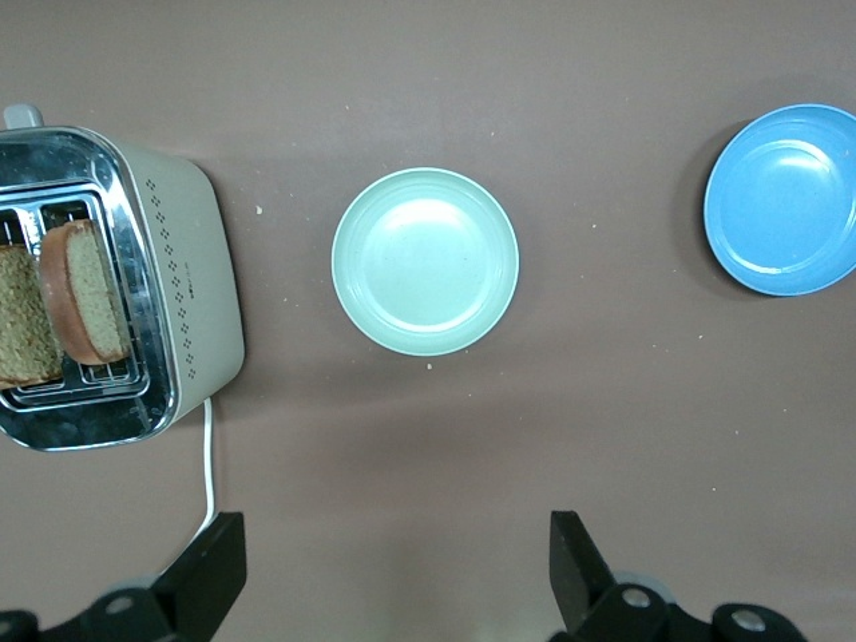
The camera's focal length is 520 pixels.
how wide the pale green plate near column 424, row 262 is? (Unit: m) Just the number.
0.201
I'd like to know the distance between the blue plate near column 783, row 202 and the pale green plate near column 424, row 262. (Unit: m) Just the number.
0.394
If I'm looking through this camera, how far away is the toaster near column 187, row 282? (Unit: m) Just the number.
0.450
